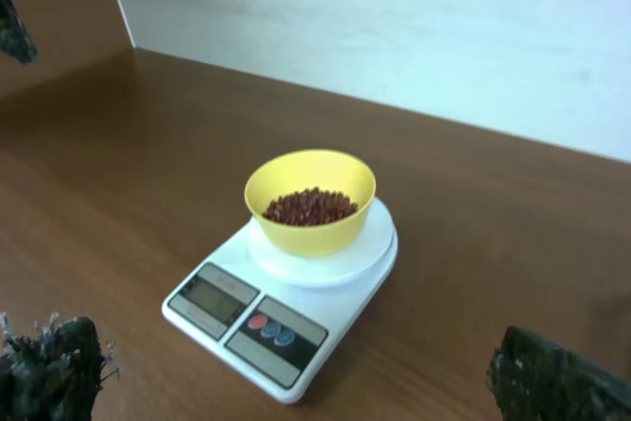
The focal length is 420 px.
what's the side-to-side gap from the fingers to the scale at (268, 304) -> 31 millimetres to the left.
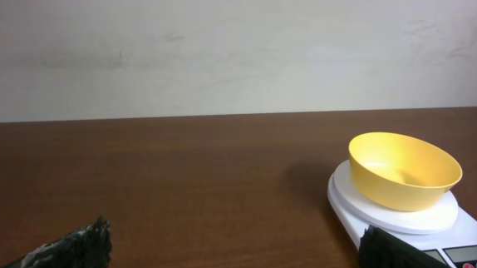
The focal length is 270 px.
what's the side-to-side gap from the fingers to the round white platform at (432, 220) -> 213 millimetres to the right.
